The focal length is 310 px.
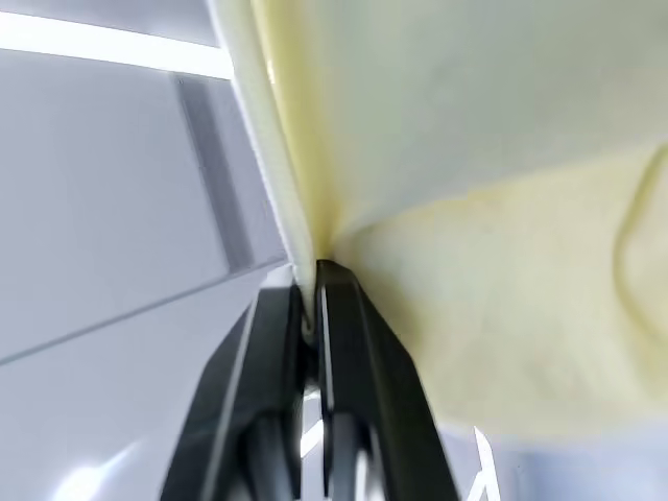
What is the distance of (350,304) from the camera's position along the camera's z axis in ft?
0.229

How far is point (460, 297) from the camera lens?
0.099 metres

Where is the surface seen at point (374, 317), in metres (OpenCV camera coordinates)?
(0.009, 0.012, 0.069)

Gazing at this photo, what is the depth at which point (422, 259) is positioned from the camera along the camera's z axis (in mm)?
94

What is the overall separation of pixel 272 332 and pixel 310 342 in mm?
12

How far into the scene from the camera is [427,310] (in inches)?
3.80

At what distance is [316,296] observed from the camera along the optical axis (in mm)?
75

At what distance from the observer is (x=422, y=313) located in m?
0.096

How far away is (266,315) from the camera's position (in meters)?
0.069

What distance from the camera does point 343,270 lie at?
0.077 metres

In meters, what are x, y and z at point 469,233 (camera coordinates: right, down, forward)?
(0.042, -0.010, 0.098)

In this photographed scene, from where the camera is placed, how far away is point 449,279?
0.319 ft

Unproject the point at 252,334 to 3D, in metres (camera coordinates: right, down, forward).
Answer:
(-0.017, 0.014, 0.065)
